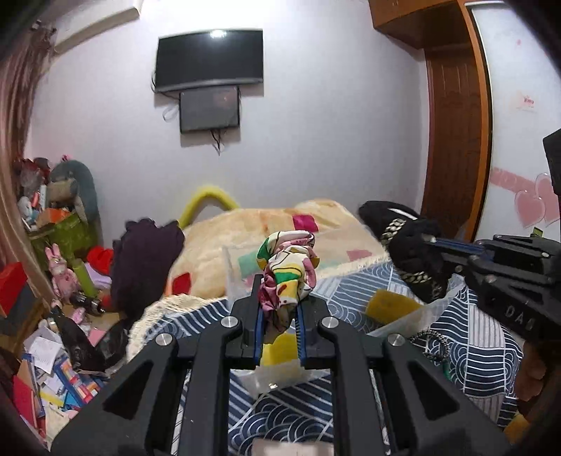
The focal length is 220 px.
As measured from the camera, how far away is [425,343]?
0.617ft

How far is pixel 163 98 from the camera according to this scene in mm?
1092

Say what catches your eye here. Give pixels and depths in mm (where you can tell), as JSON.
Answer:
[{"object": "dark purple garment", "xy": [144, 260], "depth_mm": 578}, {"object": "cream blanket", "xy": [245, 228], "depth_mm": 719}, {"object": "blue patterned bedspread", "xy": [466, 344]}, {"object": "wooden wardrobe", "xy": [456, 105]}, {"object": "colourful floral cloth", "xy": [288, 270], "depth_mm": 101}, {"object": "bag", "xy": [403, 316]}]

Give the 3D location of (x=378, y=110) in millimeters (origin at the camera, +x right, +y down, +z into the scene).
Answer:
(863, -1030, 1565)

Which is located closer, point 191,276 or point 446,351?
point 446,351

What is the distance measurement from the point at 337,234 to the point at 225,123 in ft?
4.08

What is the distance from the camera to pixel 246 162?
1453 mm

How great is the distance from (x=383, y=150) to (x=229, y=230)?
1.68 meters

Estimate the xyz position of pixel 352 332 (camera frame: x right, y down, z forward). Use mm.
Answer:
(27, 40, 71)

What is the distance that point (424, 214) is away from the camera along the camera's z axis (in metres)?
2.01

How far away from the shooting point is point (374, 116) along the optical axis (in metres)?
1.58

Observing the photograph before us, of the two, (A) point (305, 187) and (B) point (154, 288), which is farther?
(A) point (305, 187)

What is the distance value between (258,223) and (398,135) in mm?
1784

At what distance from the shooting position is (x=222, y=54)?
1033 millimetres

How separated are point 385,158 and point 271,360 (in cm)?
203.0

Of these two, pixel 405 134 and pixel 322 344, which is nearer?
pixel 322 344

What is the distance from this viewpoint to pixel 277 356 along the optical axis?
0.548 feet

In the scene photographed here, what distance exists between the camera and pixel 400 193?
199.8 cm
